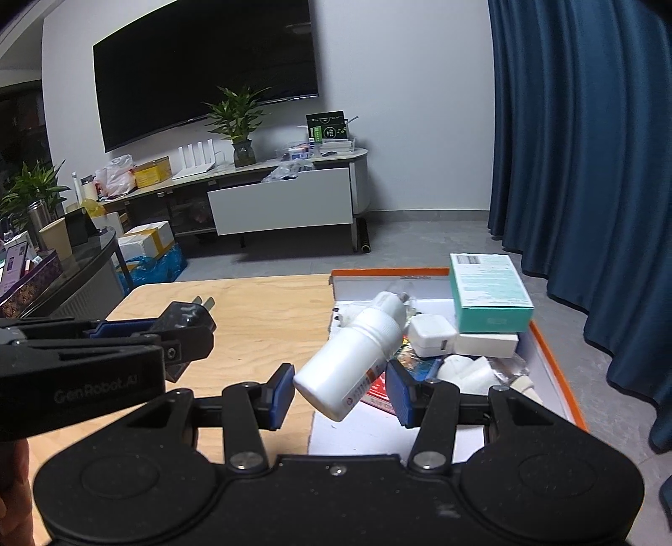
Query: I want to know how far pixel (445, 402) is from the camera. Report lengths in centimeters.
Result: 8.5 cm
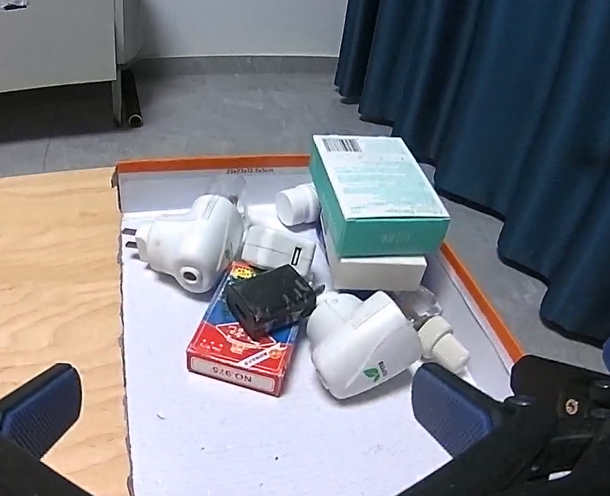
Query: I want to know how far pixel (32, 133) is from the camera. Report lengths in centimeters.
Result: 123.5 cm
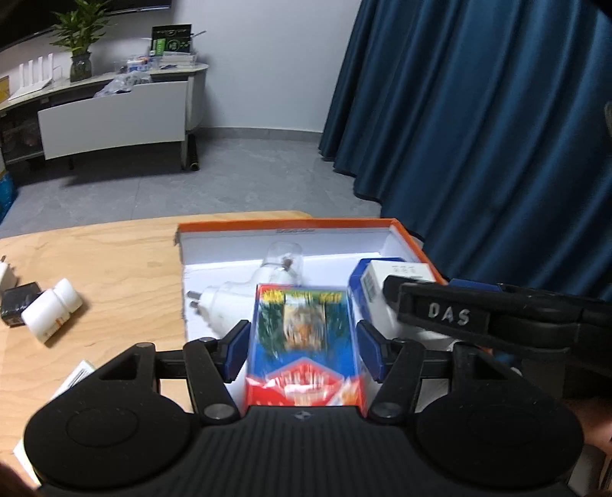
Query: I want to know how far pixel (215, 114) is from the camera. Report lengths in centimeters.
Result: 129.1 cm
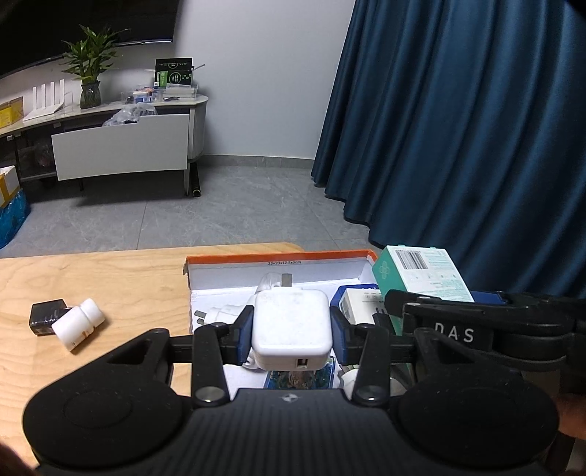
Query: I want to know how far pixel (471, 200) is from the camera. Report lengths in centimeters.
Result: 72.3 cm
